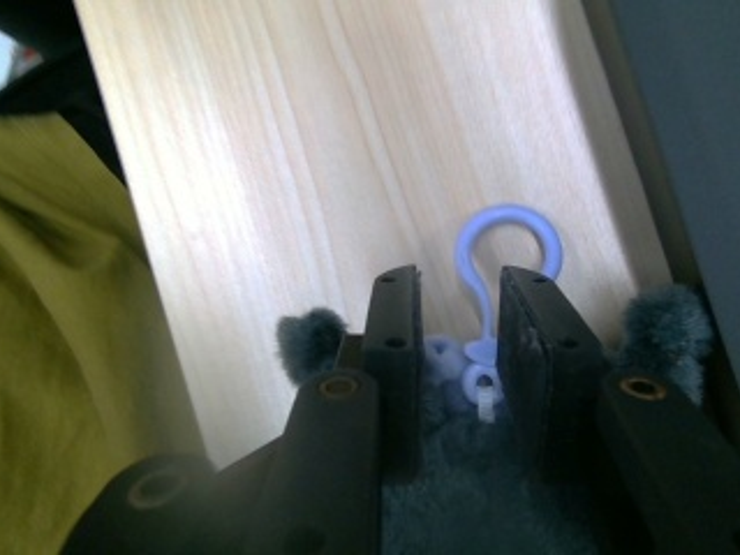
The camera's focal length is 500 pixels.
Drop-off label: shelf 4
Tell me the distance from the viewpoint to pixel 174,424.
about 8.8in
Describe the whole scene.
A black two-fingered gripper is positioned over a dark, blue-grey fuzzy item with a periwinkle plastic hook attached. Beneath them is a pale surface with wood grain. Yellow-green fabric is visible on the left, and a dark grey surface is on the right.
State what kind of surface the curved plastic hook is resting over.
The hook is over a light-coloured surface with wood grain.
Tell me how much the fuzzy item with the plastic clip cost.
I can't tell its price from the photo.
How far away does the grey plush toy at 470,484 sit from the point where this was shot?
about 3.4in
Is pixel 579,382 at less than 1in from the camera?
no
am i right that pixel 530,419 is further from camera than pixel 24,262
no
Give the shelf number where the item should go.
The item should go on shelf 4.
